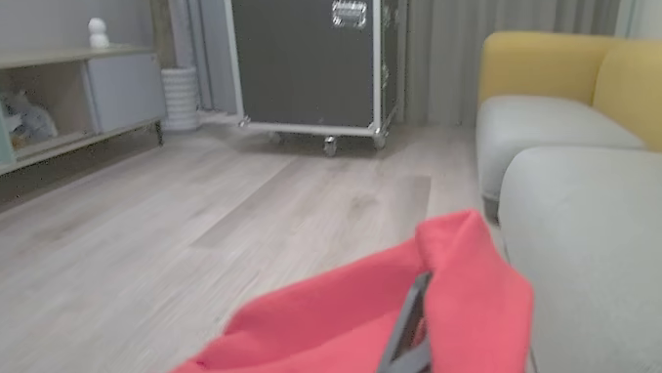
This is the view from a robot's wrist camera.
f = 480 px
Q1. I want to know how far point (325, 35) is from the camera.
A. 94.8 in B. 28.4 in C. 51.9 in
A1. A

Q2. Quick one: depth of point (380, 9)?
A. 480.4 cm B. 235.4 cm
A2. B

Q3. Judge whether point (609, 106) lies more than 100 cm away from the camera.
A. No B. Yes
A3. B

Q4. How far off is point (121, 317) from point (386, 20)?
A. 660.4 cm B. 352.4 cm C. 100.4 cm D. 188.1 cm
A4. D

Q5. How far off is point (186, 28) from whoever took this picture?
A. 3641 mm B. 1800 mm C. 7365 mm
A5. A

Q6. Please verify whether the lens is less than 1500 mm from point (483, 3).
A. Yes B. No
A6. B

